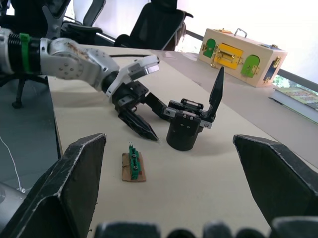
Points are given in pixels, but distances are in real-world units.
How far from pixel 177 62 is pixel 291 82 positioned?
0.536m

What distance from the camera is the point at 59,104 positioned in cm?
34.5

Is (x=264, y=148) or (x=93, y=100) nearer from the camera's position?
(x=264, y=148)

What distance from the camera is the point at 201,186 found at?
0.254 meters

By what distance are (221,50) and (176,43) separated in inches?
27.24

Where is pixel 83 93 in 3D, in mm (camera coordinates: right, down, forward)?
(-153, -48, 392)

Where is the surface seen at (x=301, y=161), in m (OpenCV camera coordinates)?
(0.049, 0.015, 0.068)

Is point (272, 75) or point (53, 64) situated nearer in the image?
point (53, 64)

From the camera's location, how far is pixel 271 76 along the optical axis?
0.733 meters

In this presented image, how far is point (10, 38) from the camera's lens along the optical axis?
0.947 feet

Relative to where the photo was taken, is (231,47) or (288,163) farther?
(231,47)

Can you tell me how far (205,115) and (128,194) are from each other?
0.150 metres

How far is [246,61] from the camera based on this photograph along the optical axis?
714 mm

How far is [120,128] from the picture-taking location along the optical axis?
12.69 inches

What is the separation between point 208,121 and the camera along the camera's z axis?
284 mm

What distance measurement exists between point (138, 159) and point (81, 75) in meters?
0.187

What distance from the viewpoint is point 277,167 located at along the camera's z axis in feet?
0.230
